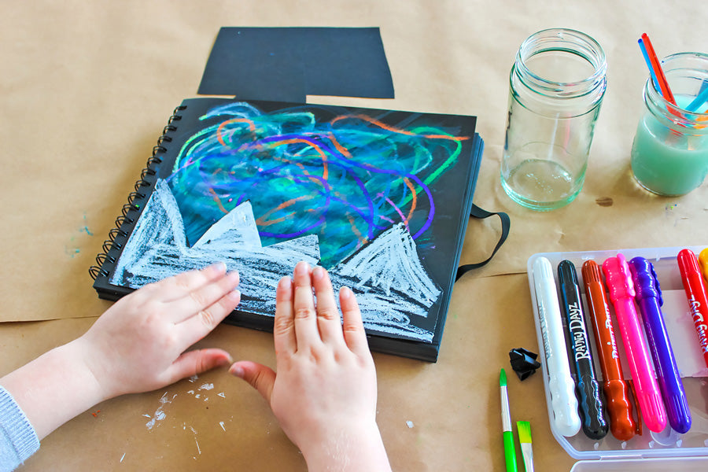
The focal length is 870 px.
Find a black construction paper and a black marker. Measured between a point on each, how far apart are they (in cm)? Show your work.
Black construction paper: at (297, 64), depth ≈ 74.1 cm
Black marker: at (581, 353), depth ≈ 54.9 cm
Gap in the image plane ≈ 29.1 cm
Depth gap = 74.1 − 54.9 = 19.2 cm
Distance = √(gap in the image plane² + depth gap²) = √(29.1² + 19.2²) = 34.9 cm
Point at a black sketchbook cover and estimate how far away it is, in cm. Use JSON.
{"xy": [304, 208], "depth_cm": 63.1}
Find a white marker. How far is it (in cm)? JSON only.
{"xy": [555, 352], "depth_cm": 55.1}
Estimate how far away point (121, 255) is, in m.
0.622
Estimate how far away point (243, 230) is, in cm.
62.5
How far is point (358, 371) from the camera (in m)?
0.539
